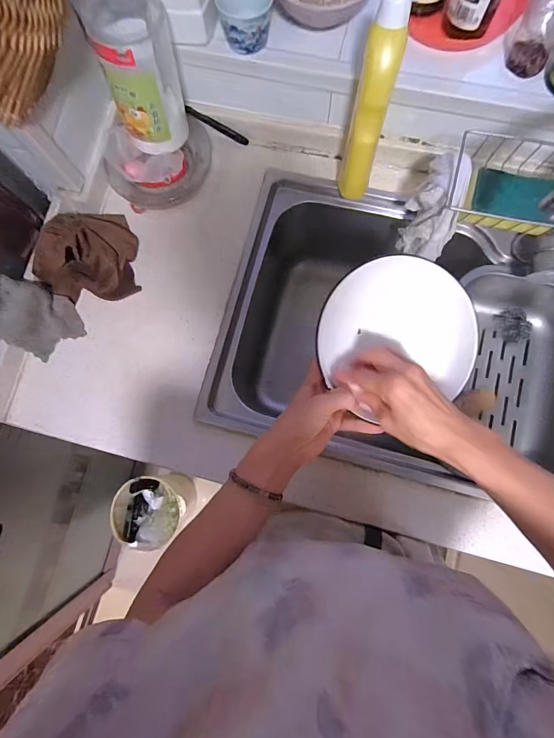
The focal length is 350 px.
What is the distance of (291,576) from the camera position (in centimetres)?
26.6

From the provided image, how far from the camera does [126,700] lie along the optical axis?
7.35 inches

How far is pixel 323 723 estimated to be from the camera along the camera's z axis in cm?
16.3

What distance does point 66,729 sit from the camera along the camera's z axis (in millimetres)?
165

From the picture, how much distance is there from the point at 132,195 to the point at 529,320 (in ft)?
2.411

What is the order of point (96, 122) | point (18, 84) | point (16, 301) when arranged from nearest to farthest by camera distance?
point (18, 84) → point (16, 301) → point (96, 122)

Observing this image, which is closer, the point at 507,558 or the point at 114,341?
the point at 507,558

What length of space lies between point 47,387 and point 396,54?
67.2 cm

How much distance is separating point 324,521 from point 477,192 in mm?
483

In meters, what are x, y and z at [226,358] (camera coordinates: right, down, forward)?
(-0.082, -0.017, 0.569)

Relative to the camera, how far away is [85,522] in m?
0.935

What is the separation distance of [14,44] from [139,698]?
0.594 metres

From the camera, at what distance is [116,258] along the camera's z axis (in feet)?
1.921

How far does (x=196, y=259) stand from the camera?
2.008 feet

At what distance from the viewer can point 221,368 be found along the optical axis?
1.859ft

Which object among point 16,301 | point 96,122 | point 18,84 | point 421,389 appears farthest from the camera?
point 96,122

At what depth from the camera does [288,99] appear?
0.603 m

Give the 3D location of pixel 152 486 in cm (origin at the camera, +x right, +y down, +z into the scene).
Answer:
(-37.6, 35.6, 105.6)

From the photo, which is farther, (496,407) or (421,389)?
(496,407)

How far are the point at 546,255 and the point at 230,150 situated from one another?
1.750 ft

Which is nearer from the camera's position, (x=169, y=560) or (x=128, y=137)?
(x=169, y=560)

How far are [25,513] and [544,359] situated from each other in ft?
3.412

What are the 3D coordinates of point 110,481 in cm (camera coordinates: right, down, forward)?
(-48.3, 32.7, 101.4)
